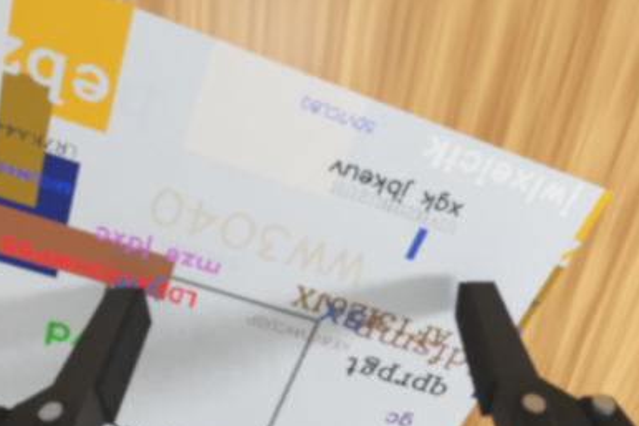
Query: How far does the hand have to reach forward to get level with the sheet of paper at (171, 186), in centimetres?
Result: 0.7 cm
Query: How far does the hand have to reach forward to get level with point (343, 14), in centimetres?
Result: 1.2 cm
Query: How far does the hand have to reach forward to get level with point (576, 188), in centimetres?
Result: 1.0 cm
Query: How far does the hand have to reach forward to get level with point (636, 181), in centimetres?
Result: 1.0 cm
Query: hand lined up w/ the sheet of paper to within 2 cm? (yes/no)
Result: no
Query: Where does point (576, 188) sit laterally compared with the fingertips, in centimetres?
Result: 7.6 cm right
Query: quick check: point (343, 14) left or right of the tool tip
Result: right
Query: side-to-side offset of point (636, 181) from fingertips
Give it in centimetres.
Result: 9.3 cm right
